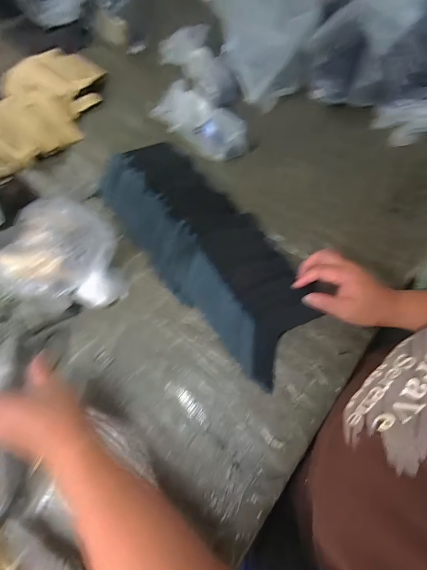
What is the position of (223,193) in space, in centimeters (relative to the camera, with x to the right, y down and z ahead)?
(1.7, -15.2, 52.3)

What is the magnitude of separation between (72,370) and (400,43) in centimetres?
69.3

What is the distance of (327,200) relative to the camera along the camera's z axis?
1.721 feet

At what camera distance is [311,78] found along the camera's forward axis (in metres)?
0.574

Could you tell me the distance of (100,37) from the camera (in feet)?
2.351

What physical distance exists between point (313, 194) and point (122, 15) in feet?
1.860

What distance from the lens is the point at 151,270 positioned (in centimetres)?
47.6

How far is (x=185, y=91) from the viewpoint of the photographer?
560 millimetres

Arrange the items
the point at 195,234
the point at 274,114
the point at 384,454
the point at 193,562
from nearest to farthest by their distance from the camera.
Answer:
1. the point at 384,454
2. the point at 193,562
3. the point at 195,234
4. the point at 274,114

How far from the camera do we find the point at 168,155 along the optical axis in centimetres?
57.1

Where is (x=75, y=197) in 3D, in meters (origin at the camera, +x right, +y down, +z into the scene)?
(-0.258, -0.162, 0.586)

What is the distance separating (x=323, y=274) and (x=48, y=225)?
0.412m

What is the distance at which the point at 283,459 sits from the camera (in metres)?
0.375

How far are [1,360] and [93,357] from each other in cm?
11.2

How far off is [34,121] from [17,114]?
0.034 metres

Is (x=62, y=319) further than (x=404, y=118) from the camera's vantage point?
No

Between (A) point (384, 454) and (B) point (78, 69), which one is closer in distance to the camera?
(A) point (384, 454)

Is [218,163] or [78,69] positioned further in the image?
[78,69]

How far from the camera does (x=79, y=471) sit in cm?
30.2

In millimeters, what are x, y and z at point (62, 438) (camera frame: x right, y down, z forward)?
(-154, 157, 317)

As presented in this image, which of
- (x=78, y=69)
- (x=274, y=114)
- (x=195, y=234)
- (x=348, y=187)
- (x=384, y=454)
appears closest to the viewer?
(x=384, y=454)

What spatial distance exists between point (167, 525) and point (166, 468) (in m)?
0.094

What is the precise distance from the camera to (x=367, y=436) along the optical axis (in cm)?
25.3
